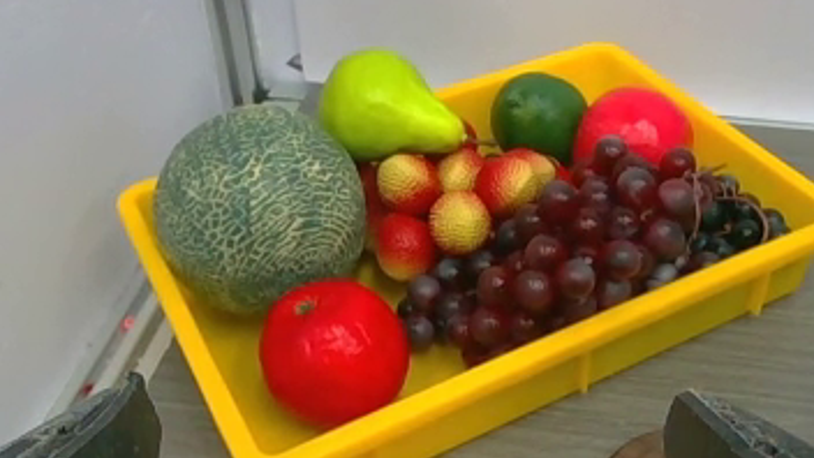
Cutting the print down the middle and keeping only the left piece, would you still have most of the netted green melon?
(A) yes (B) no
A
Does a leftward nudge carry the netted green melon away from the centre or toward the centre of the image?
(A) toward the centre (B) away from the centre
B
